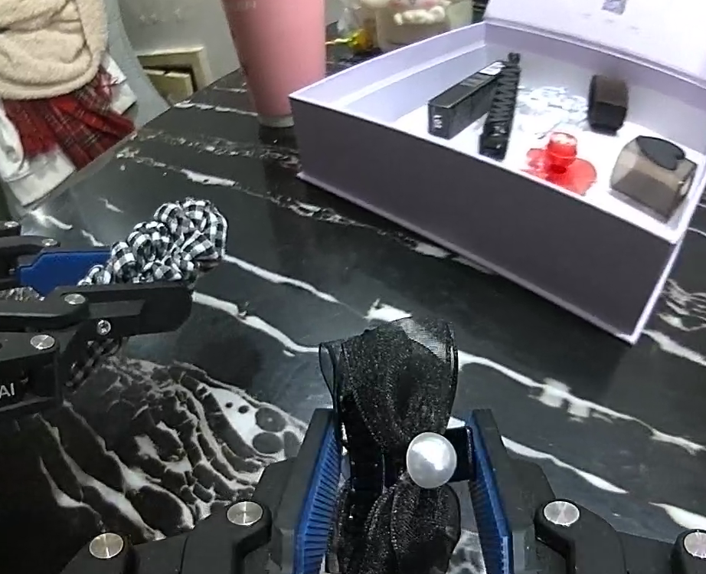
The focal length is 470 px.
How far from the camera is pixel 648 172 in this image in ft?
0.739

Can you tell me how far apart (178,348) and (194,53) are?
0.961 metres

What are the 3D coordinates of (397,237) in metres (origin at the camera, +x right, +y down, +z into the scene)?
(0.023, -0.026, 0.250)

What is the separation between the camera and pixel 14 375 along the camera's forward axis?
0.304 ft

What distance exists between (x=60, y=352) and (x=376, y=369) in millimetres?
85

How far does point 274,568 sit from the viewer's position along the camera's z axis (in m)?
0.066

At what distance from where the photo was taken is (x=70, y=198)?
340 mm

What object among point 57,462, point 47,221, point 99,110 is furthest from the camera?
point 99,110

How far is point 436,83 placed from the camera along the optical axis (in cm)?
35.2

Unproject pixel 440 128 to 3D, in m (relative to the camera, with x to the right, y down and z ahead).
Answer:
(0.059, -0.110, 0.309)

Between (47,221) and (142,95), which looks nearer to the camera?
(47,221)

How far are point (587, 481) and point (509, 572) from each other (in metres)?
0.106

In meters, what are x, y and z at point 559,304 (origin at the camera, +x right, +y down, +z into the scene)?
(0.095, 0.008, 0.203)

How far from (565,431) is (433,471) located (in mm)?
104

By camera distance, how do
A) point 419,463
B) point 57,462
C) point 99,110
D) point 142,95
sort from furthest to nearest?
point 142,95 → point 99,110 → point 57,462 → point 419,463

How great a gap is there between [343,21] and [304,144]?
0.305 meters

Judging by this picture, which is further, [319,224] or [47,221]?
[47,221]

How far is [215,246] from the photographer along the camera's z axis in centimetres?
17.9

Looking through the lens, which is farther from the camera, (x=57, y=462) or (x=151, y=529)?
(x=57, y=462)

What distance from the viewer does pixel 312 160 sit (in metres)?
0.284

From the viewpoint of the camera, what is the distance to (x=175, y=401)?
0.632 feet

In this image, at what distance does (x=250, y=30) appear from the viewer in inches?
11.75

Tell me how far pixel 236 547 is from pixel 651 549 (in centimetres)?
7.2
